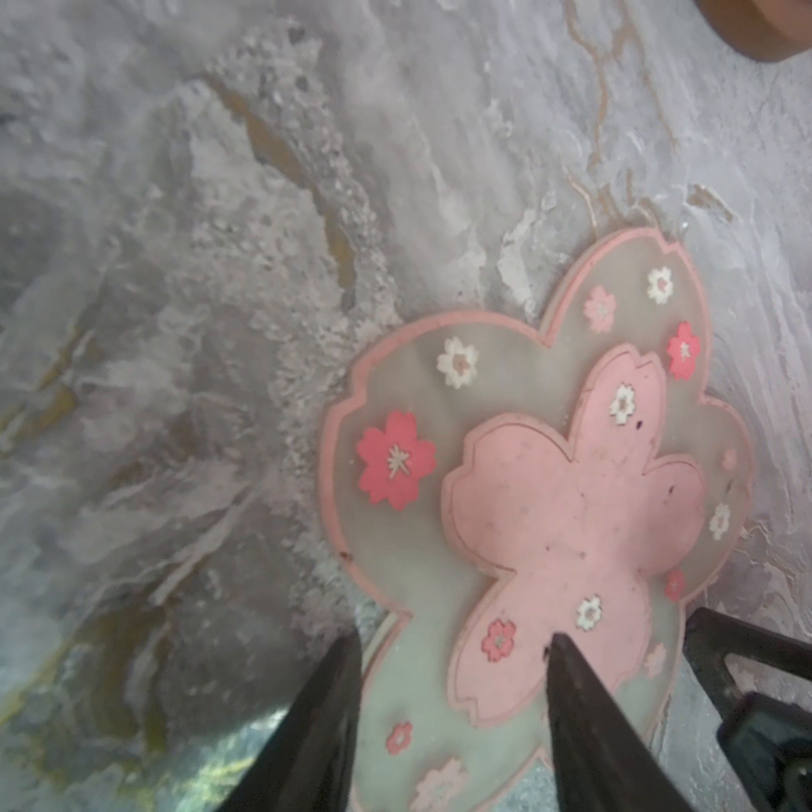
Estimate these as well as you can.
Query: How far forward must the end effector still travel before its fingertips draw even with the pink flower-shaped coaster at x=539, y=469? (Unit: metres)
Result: 0.033 metres
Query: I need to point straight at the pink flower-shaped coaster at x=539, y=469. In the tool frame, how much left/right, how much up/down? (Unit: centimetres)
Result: 2.2 centimetres right and 2.2 centimetres up
